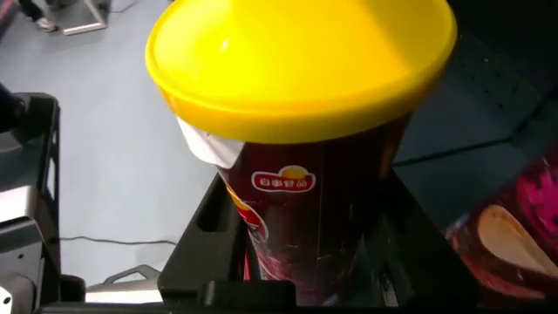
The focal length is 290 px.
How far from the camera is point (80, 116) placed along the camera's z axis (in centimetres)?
162.0

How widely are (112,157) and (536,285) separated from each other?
5.271 feet

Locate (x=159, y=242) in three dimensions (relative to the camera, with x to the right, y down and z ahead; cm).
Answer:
(-49.0, 34.5, 115.3)

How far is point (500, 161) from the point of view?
0.920ft

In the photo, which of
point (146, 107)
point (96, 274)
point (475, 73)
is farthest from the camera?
point (146, 107)

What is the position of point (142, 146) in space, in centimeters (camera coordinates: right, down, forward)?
(-69.9, -5.7, 144.5)

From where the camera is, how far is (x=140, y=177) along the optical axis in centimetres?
134.1

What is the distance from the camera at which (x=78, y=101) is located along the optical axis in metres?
1.693

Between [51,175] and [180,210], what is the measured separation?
82.8 cm

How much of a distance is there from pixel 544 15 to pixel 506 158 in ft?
0.424

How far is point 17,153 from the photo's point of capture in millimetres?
420

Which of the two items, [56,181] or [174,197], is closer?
[56,181]

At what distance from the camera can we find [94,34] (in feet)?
6.865

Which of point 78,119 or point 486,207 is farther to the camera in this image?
point 78,119

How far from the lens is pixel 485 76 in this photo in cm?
31.6

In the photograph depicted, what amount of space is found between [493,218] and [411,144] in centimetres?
14.9

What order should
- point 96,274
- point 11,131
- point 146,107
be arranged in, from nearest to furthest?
point 11,131 < point 96,274 < point 146,107

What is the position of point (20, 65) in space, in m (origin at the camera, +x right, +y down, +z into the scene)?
(-1.813, -0.640, 1.972)

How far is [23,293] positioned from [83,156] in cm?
134.0

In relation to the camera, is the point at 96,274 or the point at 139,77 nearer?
the point at 96,274

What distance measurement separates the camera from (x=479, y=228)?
176 millimetres

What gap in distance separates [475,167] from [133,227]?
49.92 inches

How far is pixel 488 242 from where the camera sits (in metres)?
0.170
